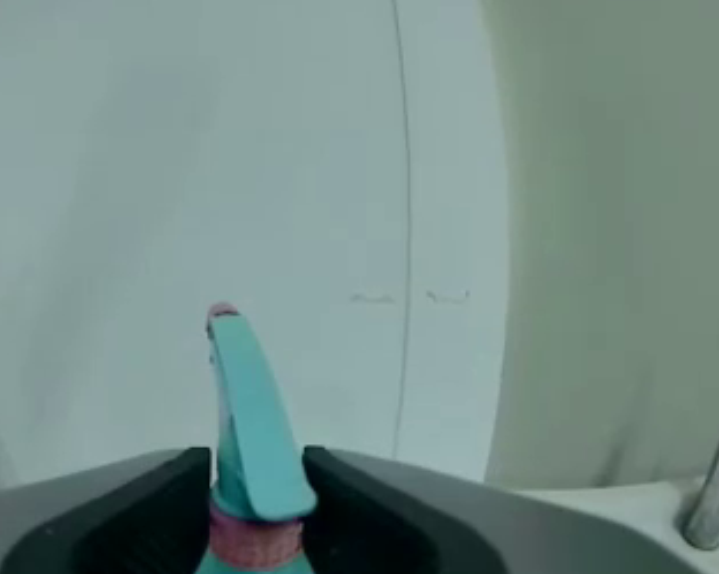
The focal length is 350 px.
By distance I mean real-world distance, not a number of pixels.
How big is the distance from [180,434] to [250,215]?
0.996 ft

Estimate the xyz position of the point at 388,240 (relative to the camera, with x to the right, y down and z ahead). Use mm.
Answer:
(30, -46, 358)

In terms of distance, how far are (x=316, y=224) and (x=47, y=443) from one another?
2.094 feet

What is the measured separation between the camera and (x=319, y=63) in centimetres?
35.8

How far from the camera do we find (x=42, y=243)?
429 millimetres

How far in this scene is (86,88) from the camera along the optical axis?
1.335 feet

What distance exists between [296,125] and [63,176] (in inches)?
16.24

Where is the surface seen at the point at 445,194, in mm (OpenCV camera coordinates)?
(88, -90, 349)

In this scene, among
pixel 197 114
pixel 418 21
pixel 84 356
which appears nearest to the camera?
pixel 418 21

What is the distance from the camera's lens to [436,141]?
0.35 metres

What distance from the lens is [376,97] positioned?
0.35m

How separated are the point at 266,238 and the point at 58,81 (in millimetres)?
536

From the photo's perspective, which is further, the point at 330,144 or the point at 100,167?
the point at 100,167

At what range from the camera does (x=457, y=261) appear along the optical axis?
0.35 metres

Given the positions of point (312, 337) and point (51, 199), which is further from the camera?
point (51, 199)

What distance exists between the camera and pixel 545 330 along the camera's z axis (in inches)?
19.32

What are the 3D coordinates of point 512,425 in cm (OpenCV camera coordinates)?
(22.9, 19.7, 50.0)

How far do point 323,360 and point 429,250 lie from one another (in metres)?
0.16

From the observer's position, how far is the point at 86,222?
0.41 meters

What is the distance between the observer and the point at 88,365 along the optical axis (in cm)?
42.0

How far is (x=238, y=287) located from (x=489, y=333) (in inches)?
10.67

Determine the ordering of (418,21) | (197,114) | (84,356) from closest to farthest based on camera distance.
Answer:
(418,21) → (197,114) → (84,356)
